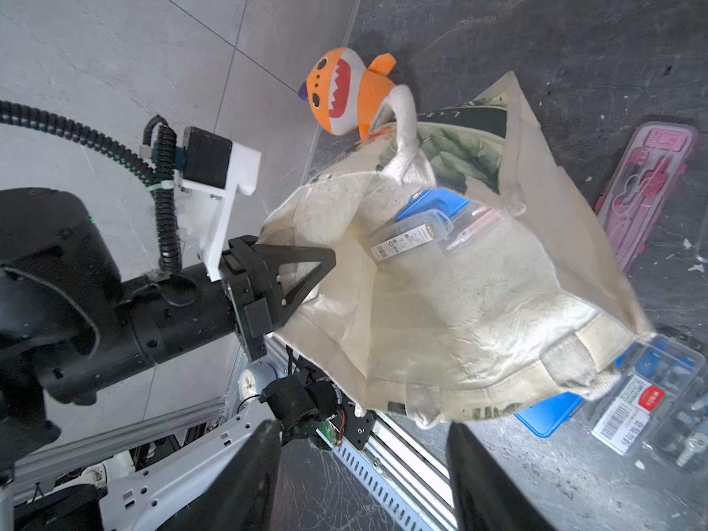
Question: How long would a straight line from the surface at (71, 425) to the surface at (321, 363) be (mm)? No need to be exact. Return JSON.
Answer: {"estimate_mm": 631}

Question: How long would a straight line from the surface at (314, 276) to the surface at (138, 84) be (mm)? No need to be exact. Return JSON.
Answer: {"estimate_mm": 426}

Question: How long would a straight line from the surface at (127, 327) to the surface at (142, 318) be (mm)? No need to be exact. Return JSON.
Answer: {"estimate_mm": 9}

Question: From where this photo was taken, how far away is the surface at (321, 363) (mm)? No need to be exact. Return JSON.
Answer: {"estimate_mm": 266}

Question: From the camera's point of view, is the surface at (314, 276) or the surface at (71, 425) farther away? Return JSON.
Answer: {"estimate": "surface at (71, 425)"}

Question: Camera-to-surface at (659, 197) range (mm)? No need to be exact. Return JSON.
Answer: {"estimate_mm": 304}

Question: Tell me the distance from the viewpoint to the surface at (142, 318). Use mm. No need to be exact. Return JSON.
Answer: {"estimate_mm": 191}

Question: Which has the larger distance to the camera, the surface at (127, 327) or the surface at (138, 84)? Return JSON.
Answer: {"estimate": "surface at (138, 84)"}

